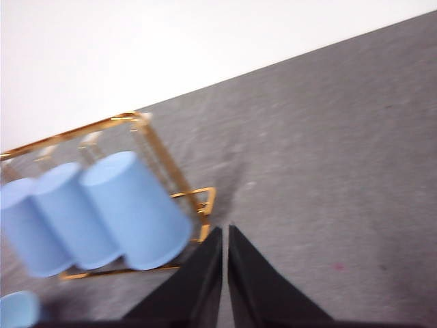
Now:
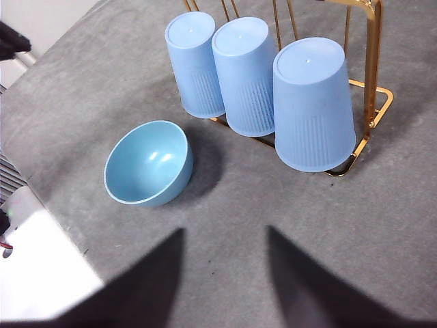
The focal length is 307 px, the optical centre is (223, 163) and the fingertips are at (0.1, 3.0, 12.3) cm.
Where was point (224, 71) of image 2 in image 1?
[50, 208]
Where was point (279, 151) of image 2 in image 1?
[133, 261]
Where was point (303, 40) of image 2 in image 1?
[105, 158]
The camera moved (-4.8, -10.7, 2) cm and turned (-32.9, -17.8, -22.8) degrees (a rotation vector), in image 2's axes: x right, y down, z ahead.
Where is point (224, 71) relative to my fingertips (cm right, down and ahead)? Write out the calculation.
Same point in image 1: (50, 208)
Lens distortion: small
Corrected for the turn = (50, 208) rotated by (32.9, 17.8, 22.8) degrees = (177, -25)
Disparity in y = -25 − 71 = -96 px
Pixels from centre = -25 − 163 = -188 px
Depth = (focal length × move down − pixels from centre × move ahead) / disparity = (307 × (-10.7) − (-188) × 2) / (-96) = (-3284.9 − (-376)) / (-96) = -2908.9 / (-96) = 30.3 cm
Right of the camera = (x − centre x) × depth / focal length = (224 − 223) × 30.3 / 307 = 0.1 cm
Down from the camera = (y − centre y) × depth / focal length = (71 − 163) × 30.3 / 307 = -9.1 cm
From the fingertips = (right, down, depth) − fingertips = (0.1, -9.1, 30.3) − (0.1, 3.0, 12.3) = (0.0, -12.1, 18.0) cm
Between the fingers? no
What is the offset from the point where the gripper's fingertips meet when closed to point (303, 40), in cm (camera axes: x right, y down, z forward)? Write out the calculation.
Same point in image 1: (105, 158)
Lens distortion: small
Corrected for the turn = (105, 158) rotated by (32.9, 17.8, 22.8) degrees = (243, -69)
Disparity in y = -69 − 40 = -109 px
Pixels from centre = -69 − 163 = -232 px
Depth = (focal length × move down − pixels from centre × move ahead) / disparity = (307 × (-10.7) − (-232) × 2) / (-109) = (-3284.9 − (-464)) / (-109) = -2820.9 / (-109) = 25.9 cm
Right of the camera = (x − centre x) × depth / focal length = (303 − 223) × 25.9 / 307 = 6.7 cm
Down from the camera = (y − centre y) × depth / focal length = (40 − 163) × 25.9 / 307 = -10.4 cm
From the fingertips = (right, down, depth) − fingertips = (6.7, -10.4, 25.9) − (0.1, 3.0, 12.3) = (6.6, -13.4, 13.6) cm
Between the fingers? no
